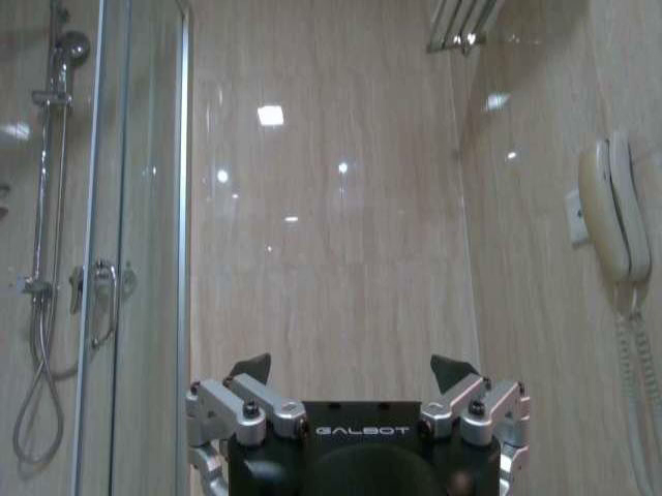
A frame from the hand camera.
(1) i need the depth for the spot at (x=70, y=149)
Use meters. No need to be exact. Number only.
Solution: 1.24
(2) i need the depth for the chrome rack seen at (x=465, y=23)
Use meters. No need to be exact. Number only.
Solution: 1.00
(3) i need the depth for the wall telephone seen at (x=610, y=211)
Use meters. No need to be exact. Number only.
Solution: 0.58
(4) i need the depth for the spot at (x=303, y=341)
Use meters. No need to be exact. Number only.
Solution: 1.19
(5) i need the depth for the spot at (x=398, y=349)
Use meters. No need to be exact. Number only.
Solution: 1.20
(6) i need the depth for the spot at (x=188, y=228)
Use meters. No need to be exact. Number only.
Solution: 1.21
